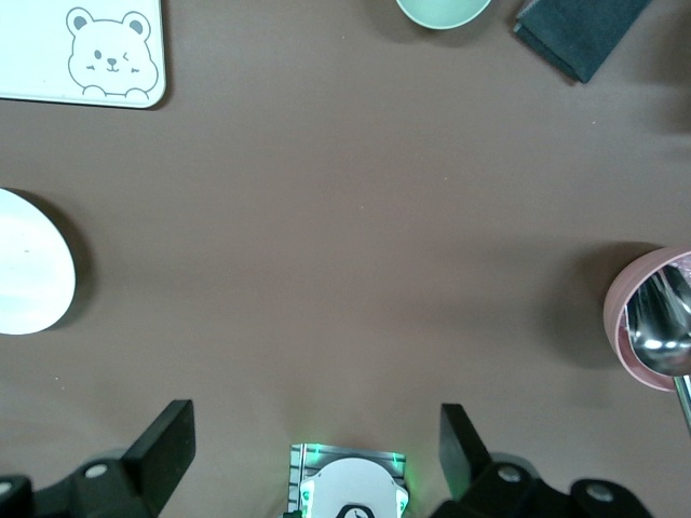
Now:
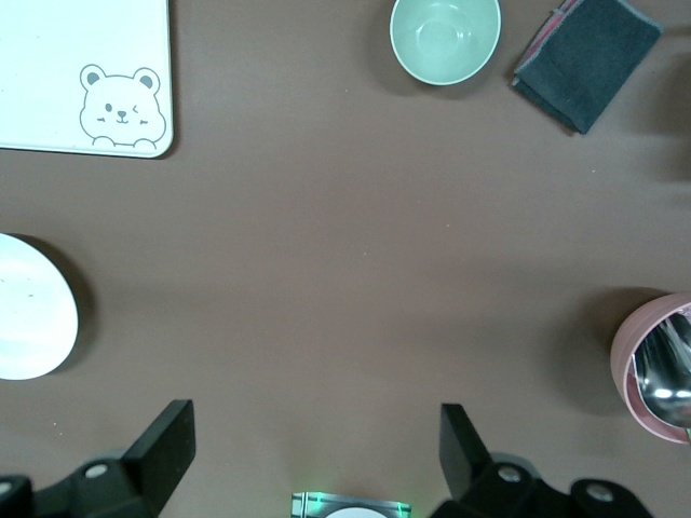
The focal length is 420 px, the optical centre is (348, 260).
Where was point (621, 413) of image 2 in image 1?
[612, 365]
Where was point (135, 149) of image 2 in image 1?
[127, 99]
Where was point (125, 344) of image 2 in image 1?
[123, 300]
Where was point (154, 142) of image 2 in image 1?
[147, 92]
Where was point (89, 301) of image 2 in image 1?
[85, 258]
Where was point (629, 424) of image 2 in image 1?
[620, 375]
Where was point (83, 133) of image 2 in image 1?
[73, 82]
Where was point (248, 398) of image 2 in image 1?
[247, 353]
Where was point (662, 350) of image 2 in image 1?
[654, 302]
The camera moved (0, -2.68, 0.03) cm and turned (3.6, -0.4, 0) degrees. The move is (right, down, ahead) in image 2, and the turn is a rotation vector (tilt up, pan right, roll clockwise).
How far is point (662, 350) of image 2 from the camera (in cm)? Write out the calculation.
Match in image 1: (654, 302)
Lens distortion: small
Without the rotation = (654, 302) rotated by (-3.6, 0.4, 0) degrees = (661, 329)
Shift in y = 329 - 350 = -21 px
Pixels from centre = 329 - 260 = 69 px
Depth = (focal length * move down - pixels from centre * move ahead) / shift = (420 * (-2.68) - 69 * 0.03) / (-21) = (-1125.6 - 2.07) / (-21) = -1127.67 / (-21) = 53.7 cm
